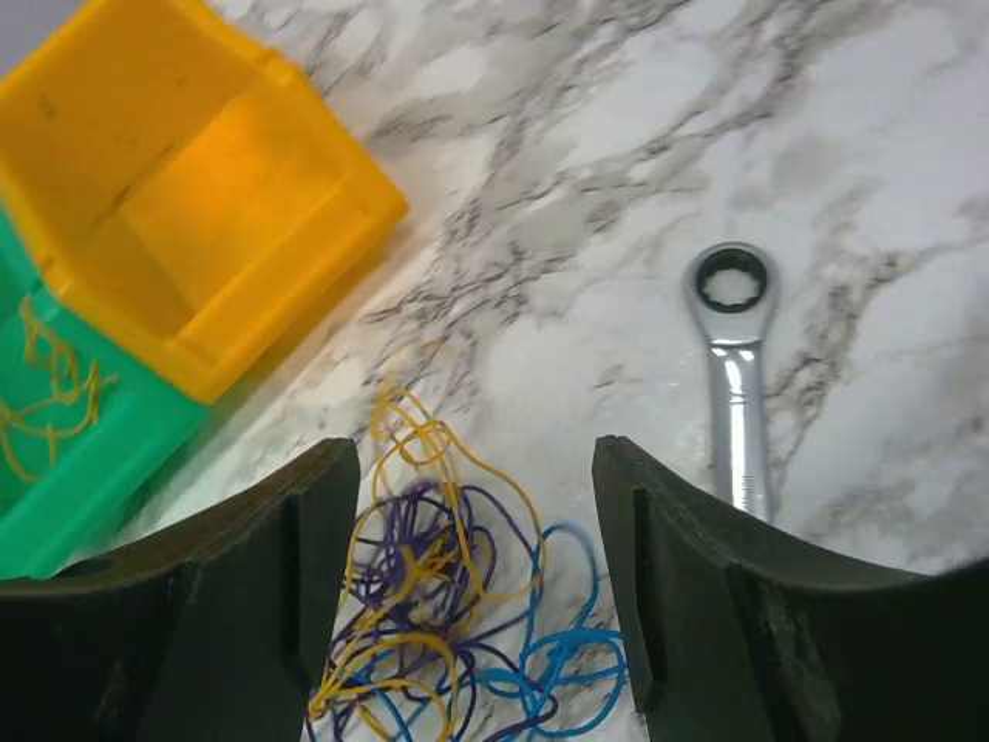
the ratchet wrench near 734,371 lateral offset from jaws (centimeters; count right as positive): +9.0
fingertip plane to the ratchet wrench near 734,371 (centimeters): 5.6
